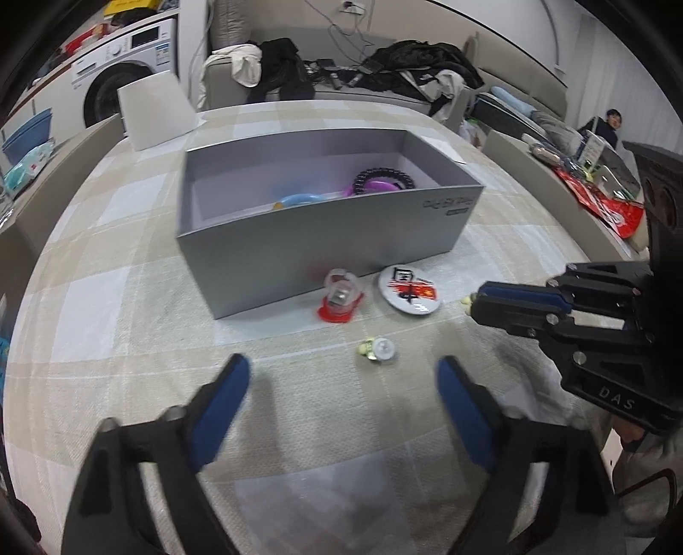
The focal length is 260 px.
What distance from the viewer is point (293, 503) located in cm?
8.7

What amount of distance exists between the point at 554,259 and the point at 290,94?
111.1cm

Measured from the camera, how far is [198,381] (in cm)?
11.5

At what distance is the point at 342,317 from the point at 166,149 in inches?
13.87

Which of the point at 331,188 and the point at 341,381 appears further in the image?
the point at 331,188

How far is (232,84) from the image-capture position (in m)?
0.738

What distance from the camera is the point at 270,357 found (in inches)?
5.10

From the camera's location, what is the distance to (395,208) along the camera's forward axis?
0.131 m

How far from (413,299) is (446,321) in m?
0.027

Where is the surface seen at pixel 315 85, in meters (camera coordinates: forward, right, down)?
(0.941, -0.123, -0.955)

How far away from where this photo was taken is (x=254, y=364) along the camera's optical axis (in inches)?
4.97

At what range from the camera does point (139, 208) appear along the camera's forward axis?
0.190 meters

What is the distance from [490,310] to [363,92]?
1.258m

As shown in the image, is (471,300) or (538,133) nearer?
(471,300)

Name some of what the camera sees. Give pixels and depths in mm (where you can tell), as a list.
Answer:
- dark bead bracelet (384, 177)
- white lamp shade (154, 109): 240 mm
- grey box (325, 239): 127 mm
- clear-and-red ring case (340, 297)
- round white badge (409, 291): 158 mm
- small pale-green earring (378, 350): 130 mm

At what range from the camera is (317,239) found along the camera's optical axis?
12.5 cm

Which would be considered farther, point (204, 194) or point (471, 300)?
point (204, 194)

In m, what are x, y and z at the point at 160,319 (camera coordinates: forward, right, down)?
(0.131, -0.110, 0.017)
